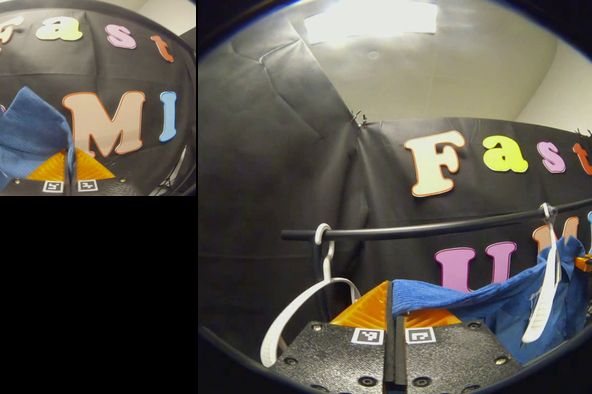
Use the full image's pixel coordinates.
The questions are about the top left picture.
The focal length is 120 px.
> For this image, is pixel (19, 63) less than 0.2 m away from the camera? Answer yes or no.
no
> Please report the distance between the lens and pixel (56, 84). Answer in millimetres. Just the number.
395
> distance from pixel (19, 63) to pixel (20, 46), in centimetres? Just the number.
11.5
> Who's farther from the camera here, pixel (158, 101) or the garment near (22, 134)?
pixel (158, 101)
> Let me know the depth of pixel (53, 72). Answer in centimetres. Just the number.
40.3
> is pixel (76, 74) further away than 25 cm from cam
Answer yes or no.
yes
